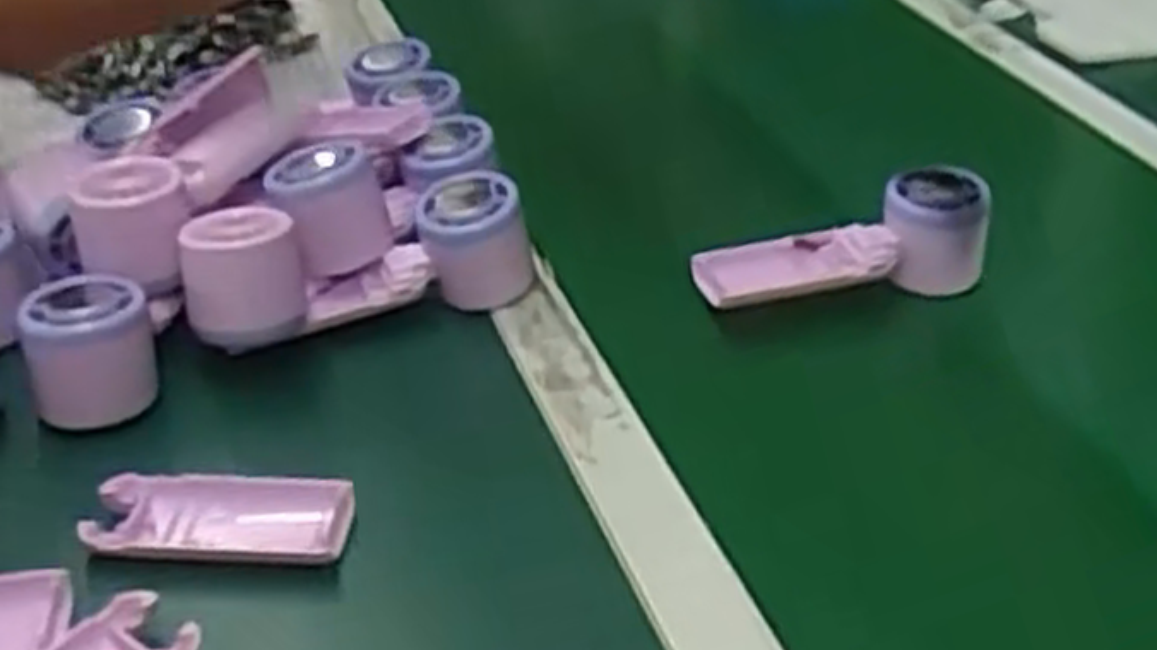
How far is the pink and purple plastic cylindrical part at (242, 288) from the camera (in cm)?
67.5
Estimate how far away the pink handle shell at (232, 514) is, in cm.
57.1
